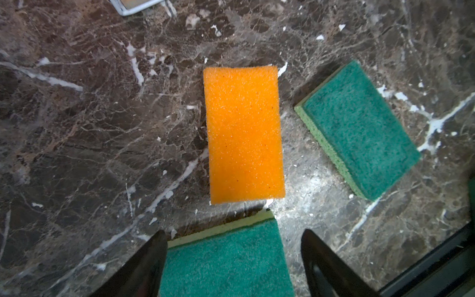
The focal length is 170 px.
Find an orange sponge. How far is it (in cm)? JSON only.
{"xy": [241, 91], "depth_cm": 15.7}
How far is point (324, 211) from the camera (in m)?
0.178
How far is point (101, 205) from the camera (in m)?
0.159
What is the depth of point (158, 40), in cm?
16.8
